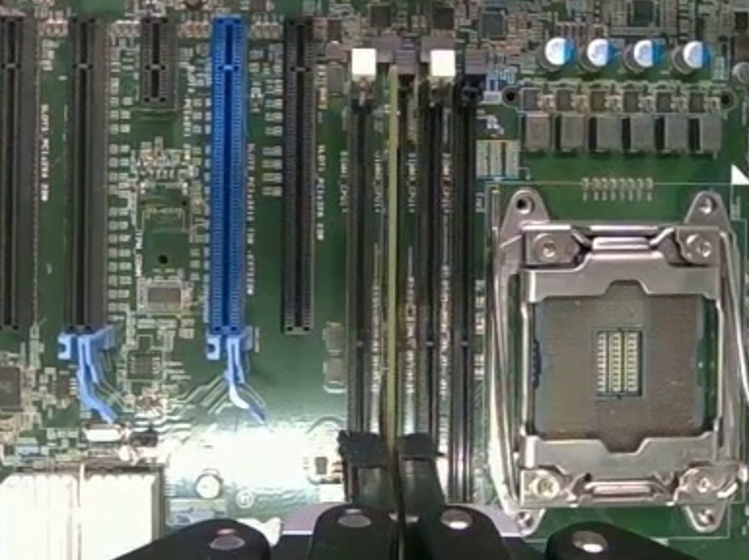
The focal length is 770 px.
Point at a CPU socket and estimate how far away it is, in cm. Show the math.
Location: (619, 387)
Endpoints: (622, 502), (628, 224)
Size in the image = sqrt((628 - 622)**2 + (502 - 224)**2) = 278 px
Physical size ~ 8.4 cm
Depth = focal length * physical size / size in the image = 770 * 8.4 / 278 = 23.3 cm
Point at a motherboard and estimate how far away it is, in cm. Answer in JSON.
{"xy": [520, 175], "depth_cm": 23.4}
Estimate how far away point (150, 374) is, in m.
0.229
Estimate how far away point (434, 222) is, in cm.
23.1
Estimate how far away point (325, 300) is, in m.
0.231
